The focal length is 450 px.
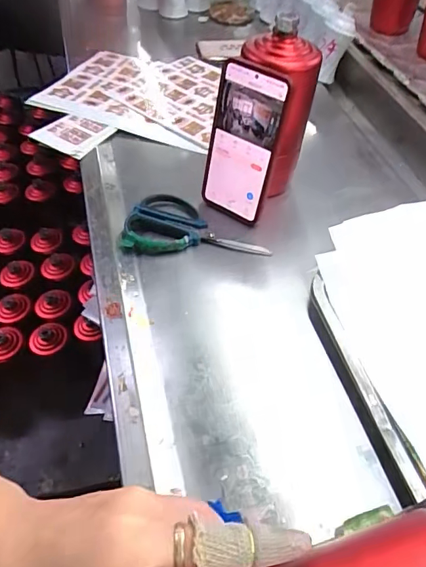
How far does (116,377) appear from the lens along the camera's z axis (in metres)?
0.400

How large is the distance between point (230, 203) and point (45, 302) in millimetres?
590

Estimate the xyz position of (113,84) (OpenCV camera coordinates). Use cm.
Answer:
(-16.2, -32.4, 73.0)

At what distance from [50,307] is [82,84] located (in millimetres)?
468

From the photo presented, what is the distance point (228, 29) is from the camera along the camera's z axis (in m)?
1.001

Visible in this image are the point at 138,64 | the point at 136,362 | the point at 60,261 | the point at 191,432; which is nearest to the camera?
the point at 191,432

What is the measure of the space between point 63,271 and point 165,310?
26.12 inches

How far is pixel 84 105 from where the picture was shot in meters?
0.678

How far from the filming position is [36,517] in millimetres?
230

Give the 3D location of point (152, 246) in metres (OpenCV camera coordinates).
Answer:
(-0.067, -0.041, 0.500)

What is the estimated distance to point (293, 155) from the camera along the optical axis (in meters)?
0.534

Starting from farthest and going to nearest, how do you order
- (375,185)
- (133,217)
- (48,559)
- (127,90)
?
1. (127,90)
2. (375,185)
3. (133,217)
4. (48,559)

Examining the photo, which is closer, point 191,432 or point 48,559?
point 48,559

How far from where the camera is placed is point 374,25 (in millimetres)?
872

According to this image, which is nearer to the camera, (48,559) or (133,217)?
(48,559)

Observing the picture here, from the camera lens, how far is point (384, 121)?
0.824m

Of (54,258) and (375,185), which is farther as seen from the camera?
(54,258)

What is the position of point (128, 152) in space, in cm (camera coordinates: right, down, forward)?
(-12.1, -18.8, 64.3)

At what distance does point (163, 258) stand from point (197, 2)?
796 millimetres

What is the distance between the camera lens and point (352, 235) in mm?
481

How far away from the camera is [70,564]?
20.6 centimetres

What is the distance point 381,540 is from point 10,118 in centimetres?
149.1

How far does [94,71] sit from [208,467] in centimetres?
67.0
